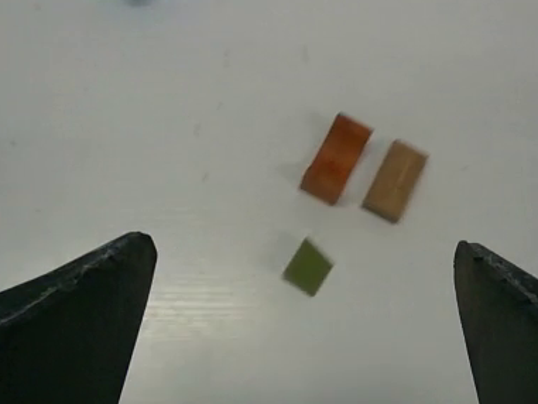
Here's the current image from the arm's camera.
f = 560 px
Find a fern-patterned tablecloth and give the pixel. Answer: no fern-patterned tablecloth in view
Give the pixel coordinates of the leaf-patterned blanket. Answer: not in this picture
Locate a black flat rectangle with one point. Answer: can't see any black flat rectangle
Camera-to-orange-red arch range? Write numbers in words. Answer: seventeen inches
